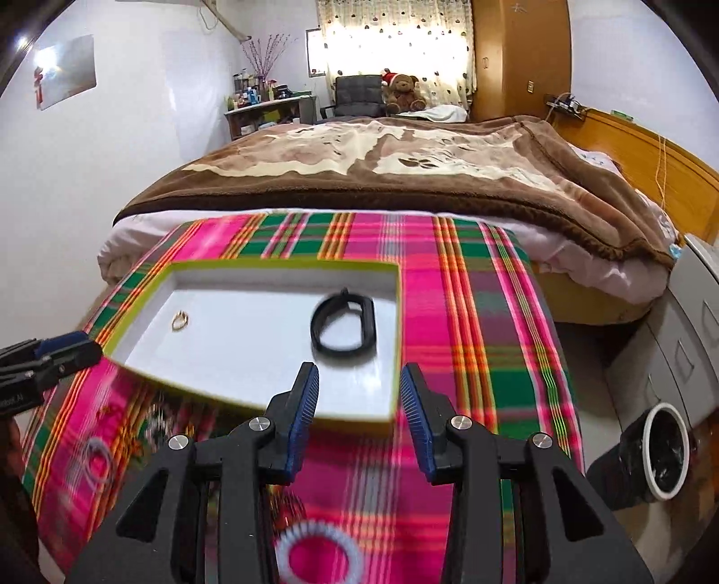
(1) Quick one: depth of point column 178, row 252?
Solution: 361 mm
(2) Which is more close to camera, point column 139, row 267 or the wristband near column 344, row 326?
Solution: the wristband near column 344, row 326
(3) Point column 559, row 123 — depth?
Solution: 1120 mm
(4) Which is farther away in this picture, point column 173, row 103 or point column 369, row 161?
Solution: point column 173, row 103
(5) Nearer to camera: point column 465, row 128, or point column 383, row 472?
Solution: point column 383, row 472
